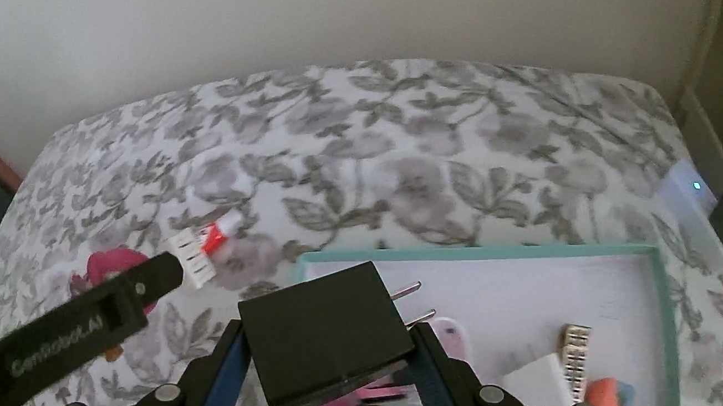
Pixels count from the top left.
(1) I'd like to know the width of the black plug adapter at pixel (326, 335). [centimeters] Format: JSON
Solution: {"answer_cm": 5.0}
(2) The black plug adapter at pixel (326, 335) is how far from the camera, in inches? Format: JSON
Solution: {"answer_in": 4.2}
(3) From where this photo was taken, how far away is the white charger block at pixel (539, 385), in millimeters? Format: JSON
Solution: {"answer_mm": 158}
